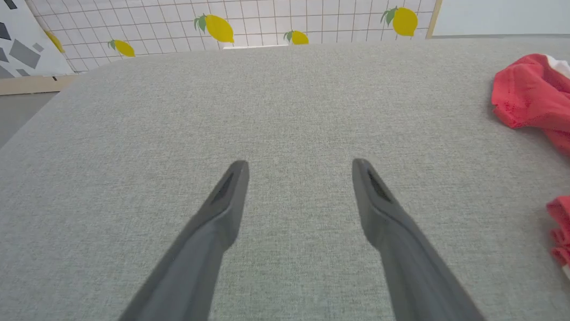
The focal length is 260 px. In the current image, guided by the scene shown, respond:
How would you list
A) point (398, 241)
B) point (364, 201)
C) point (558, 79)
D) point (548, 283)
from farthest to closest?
point (558, 79)
point (548, 283)
point (364, 201)
point (398, 241)

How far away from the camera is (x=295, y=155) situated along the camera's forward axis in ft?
0.713

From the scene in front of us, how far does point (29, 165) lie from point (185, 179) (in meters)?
0.167

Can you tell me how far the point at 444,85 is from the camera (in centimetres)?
26.9

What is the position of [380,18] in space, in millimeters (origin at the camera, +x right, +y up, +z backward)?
(300, 448, -797)

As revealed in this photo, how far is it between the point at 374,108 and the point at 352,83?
0.051 metres

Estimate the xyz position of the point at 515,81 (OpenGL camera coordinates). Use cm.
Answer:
(22.3, 7.6, -23.9)

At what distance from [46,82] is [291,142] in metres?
1.248

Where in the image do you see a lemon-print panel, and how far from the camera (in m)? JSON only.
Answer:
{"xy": [248, 2], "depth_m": 0.773}

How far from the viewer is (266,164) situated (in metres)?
0.215

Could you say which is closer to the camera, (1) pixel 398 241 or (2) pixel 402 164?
(1) pixel 398 241

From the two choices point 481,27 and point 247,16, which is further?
point 481,27

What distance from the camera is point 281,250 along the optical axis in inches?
6.67

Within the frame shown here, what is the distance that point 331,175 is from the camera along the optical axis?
7.93 inches

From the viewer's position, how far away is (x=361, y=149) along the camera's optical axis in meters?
0.215

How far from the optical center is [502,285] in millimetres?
146

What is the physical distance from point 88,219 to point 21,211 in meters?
0.068

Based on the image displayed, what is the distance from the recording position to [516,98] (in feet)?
0.741
